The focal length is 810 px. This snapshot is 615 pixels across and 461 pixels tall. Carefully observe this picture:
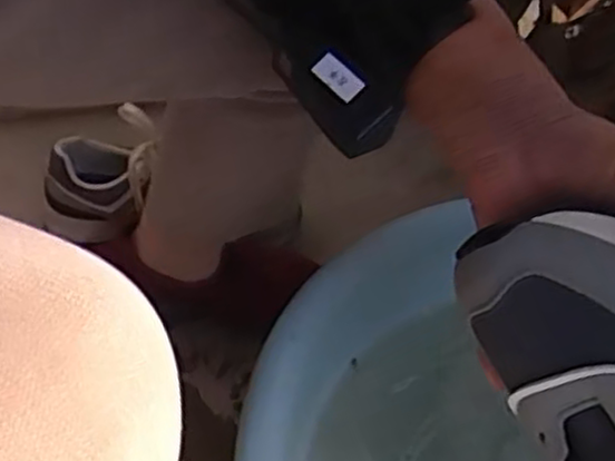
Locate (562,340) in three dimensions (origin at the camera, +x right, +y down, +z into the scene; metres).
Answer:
(0.097, 0.041, 0.315)

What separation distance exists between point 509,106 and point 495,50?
2.8 centimetres

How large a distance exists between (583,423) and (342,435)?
0.242m

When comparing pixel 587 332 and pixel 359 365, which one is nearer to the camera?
pixel 587 332

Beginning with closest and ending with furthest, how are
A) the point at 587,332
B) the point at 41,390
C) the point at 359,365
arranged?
1. the point at 41,390
2. the point at 587,332
3. the point at 359,365

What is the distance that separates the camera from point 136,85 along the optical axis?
46.8cm

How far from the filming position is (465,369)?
578 mm

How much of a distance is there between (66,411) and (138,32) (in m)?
0.281

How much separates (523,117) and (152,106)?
0.491 metres

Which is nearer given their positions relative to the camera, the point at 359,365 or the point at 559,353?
the point at 559,353

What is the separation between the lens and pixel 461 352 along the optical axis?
581 millimetres

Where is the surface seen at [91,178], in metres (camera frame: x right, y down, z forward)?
(-0.209, -0.051, 0.778)

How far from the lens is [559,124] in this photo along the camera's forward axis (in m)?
0.343

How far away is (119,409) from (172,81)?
260 millimetres

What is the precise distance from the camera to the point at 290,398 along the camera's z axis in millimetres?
496

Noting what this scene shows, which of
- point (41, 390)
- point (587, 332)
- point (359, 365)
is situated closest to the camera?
point (41, 390)

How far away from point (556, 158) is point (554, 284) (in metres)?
0.061

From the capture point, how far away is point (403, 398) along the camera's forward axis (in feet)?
1.863

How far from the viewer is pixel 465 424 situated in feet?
1.840

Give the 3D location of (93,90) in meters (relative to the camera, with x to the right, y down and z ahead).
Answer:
(-0.130, -0.085, 0.481)

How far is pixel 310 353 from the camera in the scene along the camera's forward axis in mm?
518

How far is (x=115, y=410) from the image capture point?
0.234 metres

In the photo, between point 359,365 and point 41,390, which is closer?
point 41,390
